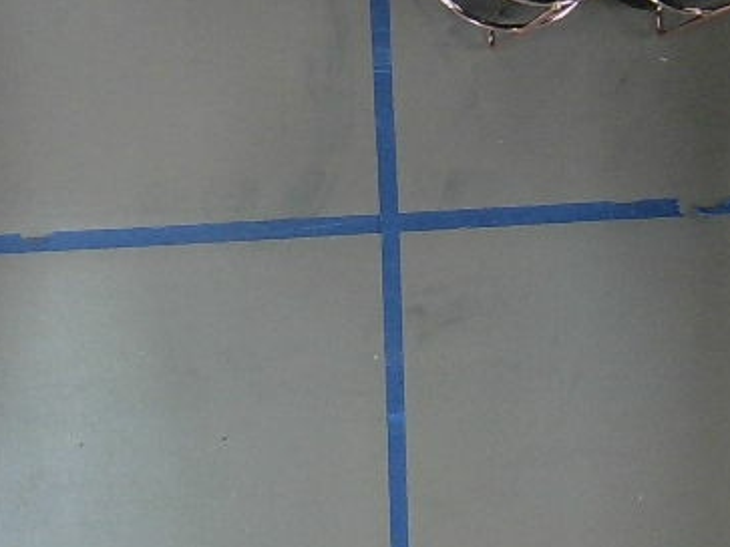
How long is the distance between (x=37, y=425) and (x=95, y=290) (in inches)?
3.11

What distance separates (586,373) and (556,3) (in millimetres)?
193

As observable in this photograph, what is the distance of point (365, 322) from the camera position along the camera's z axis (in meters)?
0.494

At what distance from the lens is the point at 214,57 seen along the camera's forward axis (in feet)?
1.563

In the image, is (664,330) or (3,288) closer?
(3,288)

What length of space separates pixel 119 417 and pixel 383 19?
9.78 inches

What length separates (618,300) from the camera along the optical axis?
1.657 ft

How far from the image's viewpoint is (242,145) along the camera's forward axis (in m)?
0.481

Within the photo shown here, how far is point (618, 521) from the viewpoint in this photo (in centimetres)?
51.5

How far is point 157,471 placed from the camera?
1.609 ft

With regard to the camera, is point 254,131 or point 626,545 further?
point 626,545

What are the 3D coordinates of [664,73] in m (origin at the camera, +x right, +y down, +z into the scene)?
(0.155, -0.103, 0.498)

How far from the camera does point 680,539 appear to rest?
1.703ft

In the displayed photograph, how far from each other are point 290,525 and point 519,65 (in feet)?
0.894

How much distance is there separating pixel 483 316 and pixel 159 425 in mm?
182

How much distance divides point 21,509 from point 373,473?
0.191 m

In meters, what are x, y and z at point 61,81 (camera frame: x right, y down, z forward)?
(-0.154, -0.097, 0.470)

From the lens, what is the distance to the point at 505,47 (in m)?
0.489

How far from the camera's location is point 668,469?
1.690ft

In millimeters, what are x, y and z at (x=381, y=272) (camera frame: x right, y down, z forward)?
(8, 0, 493)

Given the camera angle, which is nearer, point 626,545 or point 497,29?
point 497,29
